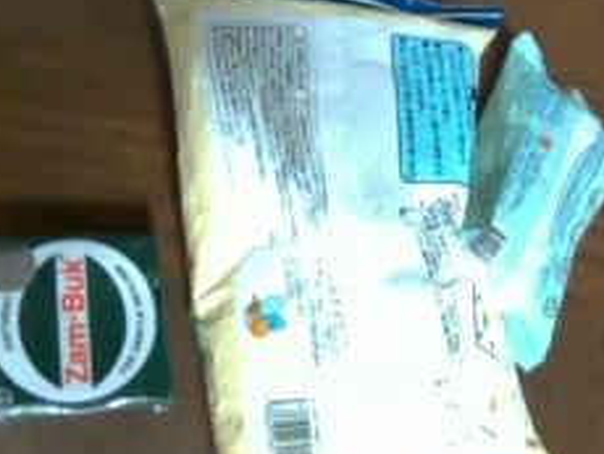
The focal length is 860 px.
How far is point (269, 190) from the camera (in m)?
0.302
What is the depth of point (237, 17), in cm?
29.9
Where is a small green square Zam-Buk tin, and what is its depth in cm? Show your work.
Position in the image: (74, 287)
Edge pixels: (72, 237), (78, 413)
Apparent size = √((78 − 72)² + (413 − 237)²) = 176 px
Real size ≈ 6.0 cm
Distance = focal length × real size / apparent size = 860 × 6.0 / 176 = 29.3 cm
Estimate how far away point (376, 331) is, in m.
0.306
